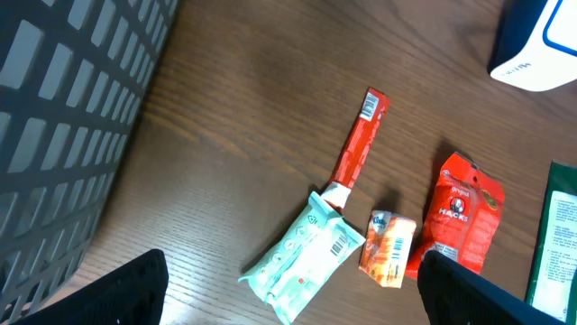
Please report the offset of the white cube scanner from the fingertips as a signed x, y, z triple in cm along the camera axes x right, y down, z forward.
28.6, -15.2, 24.4

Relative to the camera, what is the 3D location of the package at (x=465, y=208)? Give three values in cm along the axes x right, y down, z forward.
20.1, 5.3, 33.3

